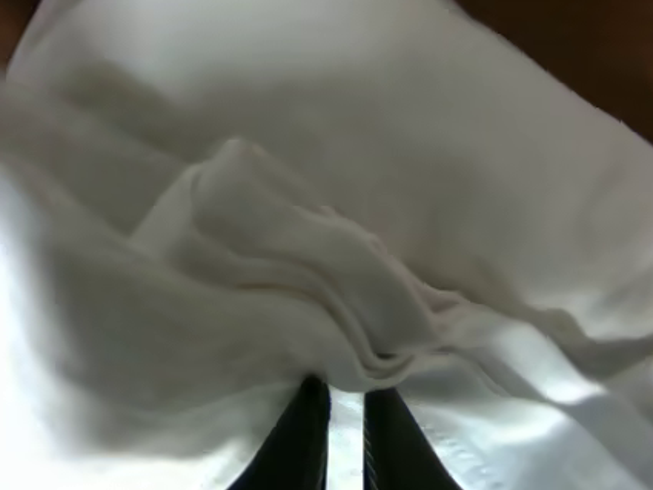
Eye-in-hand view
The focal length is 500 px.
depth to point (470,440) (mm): 113
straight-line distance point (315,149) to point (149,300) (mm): 47
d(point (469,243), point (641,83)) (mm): 51
